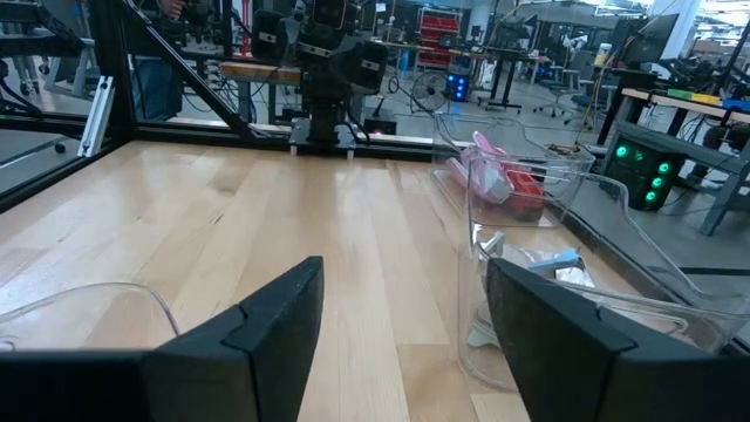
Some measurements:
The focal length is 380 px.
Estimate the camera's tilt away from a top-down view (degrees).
64
